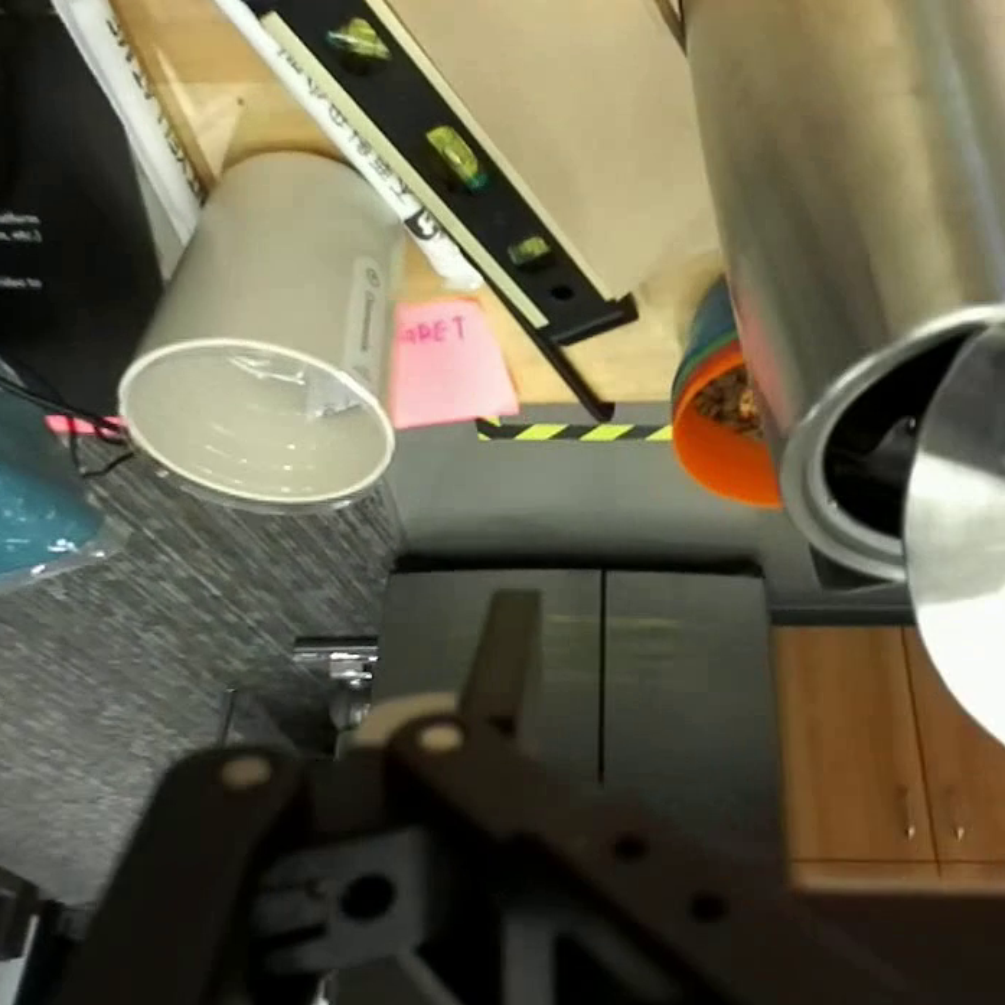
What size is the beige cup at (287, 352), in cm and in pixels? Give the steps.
Actual span ≈ 14.2 cm
Endpoints: (218, 497), (368, 186)
Span in the image = sqrt((368 - 218)^2 + (497 - 186)^2) = 345 px
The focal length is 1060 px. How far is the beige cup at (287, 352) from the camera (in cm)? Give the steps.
Distance = focal length * actual span / span in the image = 1060 * 14.2 / 345 = 43.6 cm
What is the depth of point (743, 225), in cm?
28.1
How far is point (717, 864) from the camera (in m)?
0.088
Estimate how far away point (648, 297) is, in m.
0.506
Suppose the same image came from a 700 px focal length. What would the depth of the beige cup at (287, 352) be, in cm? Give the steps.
Distance = focal length * actual span / span in the image = 700 * 14.2 / 345 = 28.8 cm
